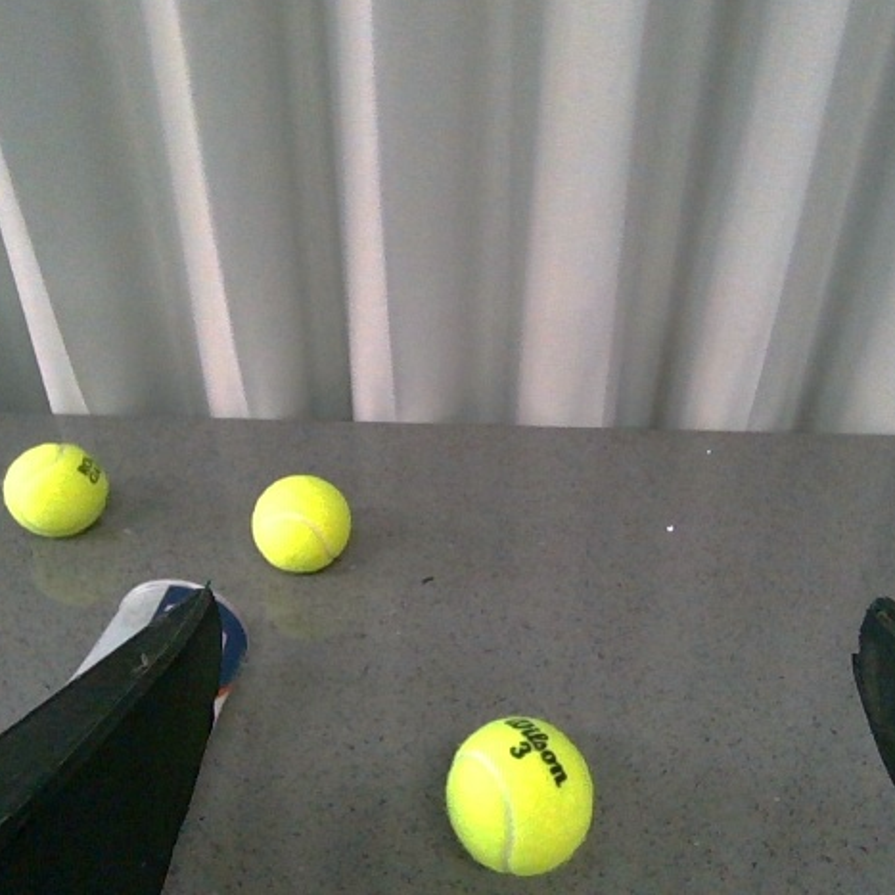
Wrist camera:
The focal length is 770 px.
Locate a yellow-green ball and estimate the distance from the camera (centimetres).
(516,794), 32.6 cm
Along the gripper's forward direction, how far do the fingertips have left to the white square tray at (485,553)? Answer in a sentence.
I can't spot any white square tray.
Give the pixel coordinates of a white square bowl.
This image doesn't seem to have a white square bowl in it.
